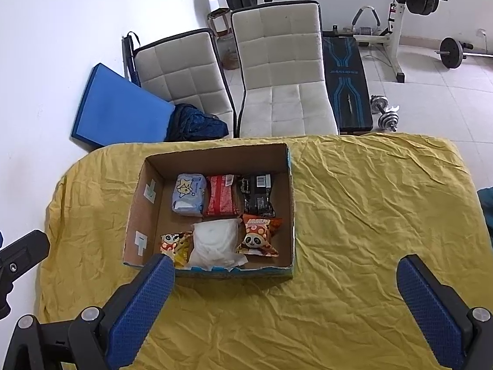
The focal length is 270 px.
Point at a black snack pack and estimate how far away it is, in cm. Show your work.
Position in the image: (256, 187)
Edge pixels: (243, 198), (270, 195)
Apparent span = sqrt((270 - 243)^2 + (198 - 195)^2) = 27 px
True span: about 5.5 cm
Depth = focal length * true span / apparent span = 270 * 5.5 / 27 = 55.0 cm
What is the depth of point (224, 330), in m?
0.447
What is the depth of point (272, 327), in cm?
44.0
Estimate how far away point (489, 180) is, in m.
1.261
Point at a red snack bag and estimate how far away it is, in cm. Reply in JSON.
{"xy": [222, 205], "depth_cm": 55.0}
